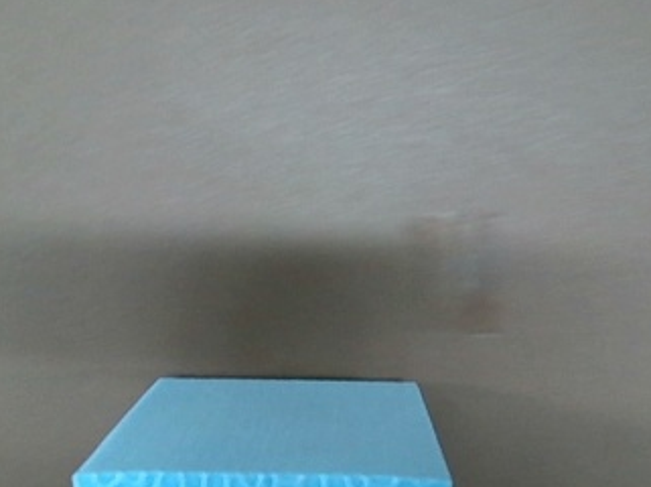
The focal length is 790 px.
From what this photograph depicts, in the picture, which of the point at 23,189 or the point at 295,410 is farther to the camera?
the point at 23,189

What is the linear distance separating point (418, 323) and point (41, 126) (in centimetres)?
10.5

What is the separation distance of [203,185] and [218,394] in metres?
0.052

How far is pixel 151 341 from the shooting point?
0.196 meters

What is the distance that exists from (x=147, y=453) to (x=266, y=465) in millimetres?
21

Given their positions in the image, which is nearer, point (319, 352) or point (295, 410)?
point (295, 410)

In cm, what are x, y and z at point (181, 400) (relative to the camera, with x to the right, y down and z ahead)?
(-3.1, 3.3, 16.6)

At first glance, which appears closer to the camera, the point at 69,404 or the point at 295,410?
the point at 295,410

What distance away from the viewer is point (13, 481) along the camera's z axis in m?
0.198

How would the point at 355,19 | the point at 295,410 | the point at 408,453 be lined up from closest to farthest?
the point at 408,453
the point at 295,410
the point at 355,19

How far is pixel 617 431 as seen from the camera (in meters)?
0.196

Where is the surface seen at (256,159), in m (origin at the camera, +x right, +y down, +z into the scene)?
(-0.017, -0.021, 0.193)

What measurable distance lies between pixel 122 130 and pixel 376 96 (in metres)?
0.062

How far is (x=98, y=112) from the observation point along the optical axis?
0.631 feet

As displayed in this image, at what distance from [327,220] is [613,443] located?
91 mm

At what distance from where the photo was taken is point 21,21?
191 mm

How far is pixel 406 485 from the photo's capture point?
4.99 inches

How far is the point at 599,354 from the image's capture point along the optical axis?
195 mm

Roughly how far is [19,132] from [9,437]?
0.251ft

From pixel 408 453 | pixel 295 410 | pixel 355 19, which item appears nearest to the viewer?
pixel 408 453

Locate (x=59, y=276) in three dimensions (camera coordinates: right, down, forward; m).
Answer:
(-0.066, 0.008, 0.195)

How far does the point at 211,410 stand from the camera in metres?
0.160

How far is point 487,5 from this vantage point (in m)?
0.191
